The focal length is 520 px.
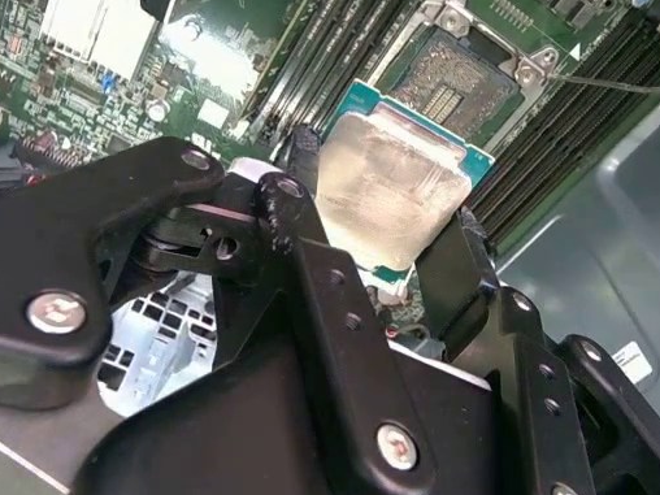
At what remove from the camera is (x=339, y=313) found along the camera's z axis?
0.258ft

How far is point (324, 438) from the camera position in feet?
0.213

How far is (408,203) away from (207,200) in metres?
0.062

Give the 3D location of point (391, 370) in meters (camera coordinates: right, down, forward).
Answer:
(0.009, 0.017, 0.074)

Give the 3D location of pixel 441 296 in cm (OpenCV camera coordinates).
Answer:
(3.0, 1.3, 13.9)

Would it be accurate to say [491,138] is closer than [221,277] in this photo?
No

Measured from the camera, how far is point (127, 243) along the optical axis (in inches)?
3.45

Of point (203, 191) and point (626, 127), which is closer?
point (203, 191)

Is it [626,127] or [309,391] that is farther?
[626,127]

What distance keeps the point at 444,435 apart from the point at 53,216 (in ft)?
0.214

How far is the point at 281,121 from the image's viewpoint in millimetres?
261

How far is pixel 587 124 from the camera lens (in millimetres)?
255

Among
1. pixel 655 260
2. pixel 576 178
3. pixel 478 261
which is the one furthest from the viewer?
pixel 576 178

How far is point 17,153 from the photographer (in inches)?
10.99

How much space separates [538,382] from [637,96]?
0.218 metres

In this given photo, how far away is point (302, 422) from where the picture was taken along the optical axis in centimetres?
6.8

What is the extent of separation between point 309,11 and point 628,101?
6.39 inches

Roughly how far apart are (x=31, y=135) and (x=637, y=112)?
0.316m

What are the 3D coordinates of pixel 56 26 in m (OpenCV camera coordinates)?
(-0.126, -0.101, 0.234)

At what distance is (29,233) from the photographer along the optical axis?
6.9cm

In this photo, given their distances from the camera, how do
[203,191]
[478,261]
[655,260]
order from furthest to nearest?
[655,260]
[478,261]
[203,191]

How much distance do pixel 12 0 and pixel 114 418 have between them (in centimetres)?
25.0

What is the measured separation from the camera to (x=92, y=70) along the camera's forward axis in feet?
0.831
